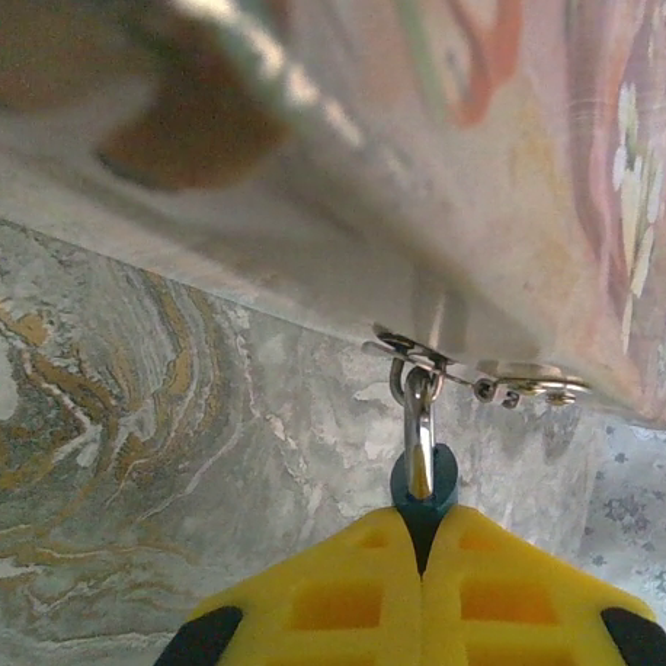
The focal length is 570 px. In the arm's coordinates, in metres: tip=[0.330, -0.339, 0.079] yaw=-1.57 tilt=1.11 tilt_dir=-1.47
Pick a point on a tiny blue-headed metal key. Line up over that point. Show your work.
Tiny blue-headed metal key: pixel (422, 486)
Going straight down, the gripper lands at: (147, 445)
Gap right in the image ≈ -0.004 m
Gap up in the image ≈ 0.014 m, after correcting for the viewing angle (in raw pixels, the point is below the landing spot)
Image right, in the arm's axes = (cos(yaw), sin(yaw)) = (cos(-1.57), sin(-1.57)) = (0.001, -1.000)
Image up, in the arm's axes = (-sin(yaw), cos(yaw)) = (1.000, 0.001)
Move = gap right × image right + gap up × image up = -0.004 × (0.001, -1.000) + 0.014 × (1.000, 0.001) = (0.014, 0.004) m
New position = tip + move = (0.330, -0.339) + (0.014, 0.004) = (0.344, -0.335) m
Length of the move = √(0.014² + 0.004²) = 0.015 m
Lined up before moving (within 0.02 m)? 0.015 < 0.02, so yes
